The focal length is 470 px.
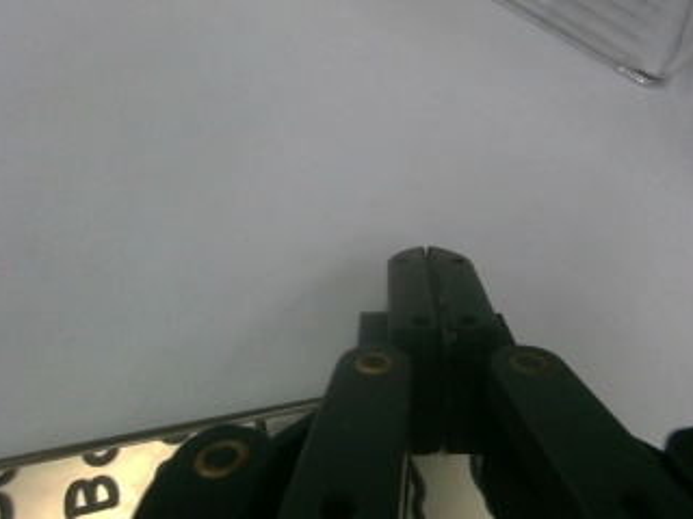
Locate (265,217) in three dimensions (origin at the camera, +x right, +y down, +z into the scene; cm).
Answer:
(-1.9, -1.0, 11.6)

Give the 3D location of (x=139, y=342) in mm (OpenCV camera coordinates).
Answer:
(-43, 18, 102)

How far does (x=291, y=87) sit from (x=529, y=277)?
0.082 metres

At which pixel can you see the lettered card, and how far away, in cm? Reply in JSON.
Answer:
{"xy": [50, 481], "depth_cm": 9.1}

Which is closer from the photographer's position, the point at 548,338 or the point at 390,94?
the point at 548,338

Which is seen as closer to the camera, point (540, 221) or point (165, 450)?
point (165, 450)

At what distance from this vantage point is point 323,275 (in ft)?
0.370

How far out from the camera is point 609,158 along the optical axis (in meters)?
0.139

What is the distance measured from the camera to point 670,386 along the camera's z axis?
11.0 cm

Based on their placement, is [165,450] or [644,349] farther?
[644,349]

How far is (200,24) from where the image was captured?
13.4cm

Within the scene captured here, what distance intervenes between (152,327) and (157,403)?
0.62 inches

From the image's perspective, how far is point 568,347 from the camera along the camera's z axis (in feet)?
0.333

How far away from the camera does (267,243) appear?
4.49 inches

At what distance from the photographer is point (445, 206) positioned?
0.125 meters

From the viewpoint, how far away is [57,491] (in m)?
0.090

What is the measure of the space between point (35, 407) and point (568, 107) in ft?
0.524

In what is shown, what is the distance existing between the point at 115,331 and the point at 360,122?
8.0 centimetres
